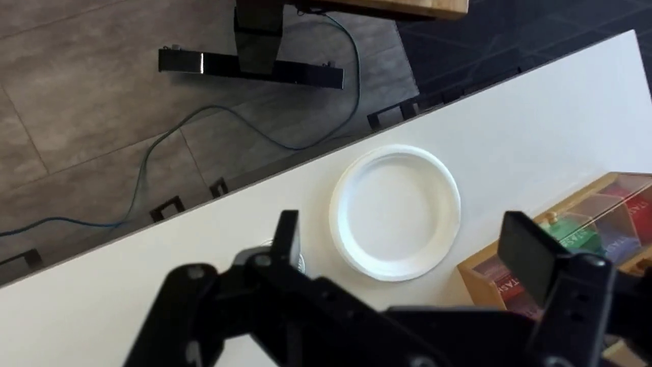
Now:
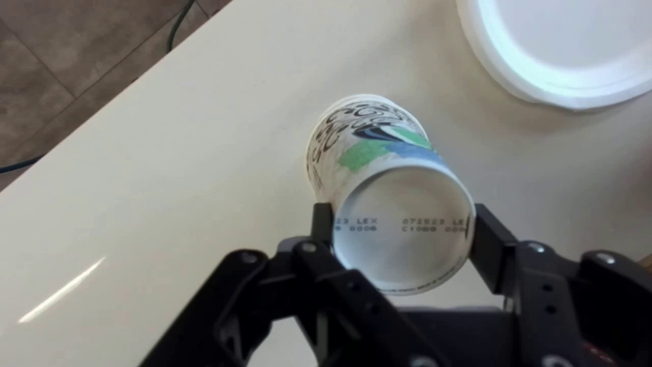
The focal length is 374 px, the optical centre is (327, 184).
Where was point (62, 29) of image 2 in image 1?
[62, 121]
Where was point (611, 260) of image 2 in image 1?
on the gripper
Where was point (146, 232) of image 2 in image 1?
[135, 305]
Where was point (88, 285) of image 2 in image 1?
[83, 333]
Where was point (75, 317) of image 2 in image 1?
[64, 355]
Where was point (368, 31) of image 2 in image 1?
hidden
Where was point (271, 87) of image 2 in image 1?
[233, 239]
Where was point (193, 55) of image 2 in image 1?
[198, 216]
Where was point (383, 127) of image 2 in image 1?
hidden
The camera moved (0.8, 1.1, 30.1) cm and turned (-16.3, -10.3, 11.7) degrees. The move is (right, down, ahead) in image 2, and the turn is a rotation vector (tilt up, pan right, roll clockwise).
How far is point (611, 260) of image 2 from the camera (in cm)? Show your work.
In image 1: it moves with the camera, so can't triangulate
Estimated depth ≈ 11.3 cm
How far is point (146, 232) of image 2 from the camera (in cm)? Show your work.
In image 1: (135, 305)
Lens distortion: small
Without the rotation = (135, 305) rotated by (16.3, 10.3, -11.7) degrees = (236, 216)
Disparity in x = 236 - 146 = 90 px
Pixels from centre = 236 - 327 = -91 px
Depth = (focal length · move right - pixels from centre · move ahead) / disparity = (374 · 0.8 - (-91) · 30.1) / 90 = (299.2 - (-2739.1)) / 90 = 3038.3 / 90 = 33.8 cm
